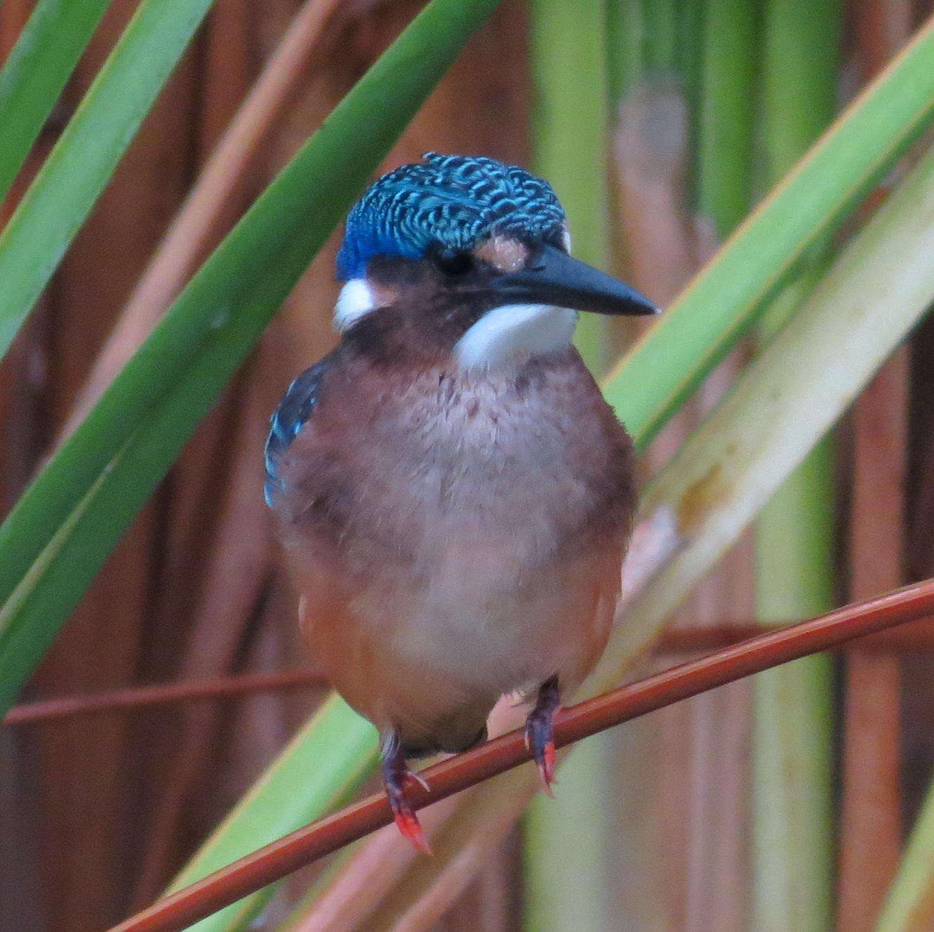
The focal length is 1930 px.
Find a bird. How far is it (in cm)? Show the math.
Location: (456, 466)
Endpoints: (428, 846), (467, 158)
Apparent size = √((467 − 428)² + (846 − 158)²) = 689 px
Physical size ≈ 8.8 cm
Distance = focal length × physical size / apparent size = 1930 × 8.8 / 689 = 24.7 cm
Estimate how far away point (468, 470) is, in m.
0.24
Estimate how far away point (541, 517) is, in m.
0.24
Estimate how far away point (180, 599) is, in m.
0.36
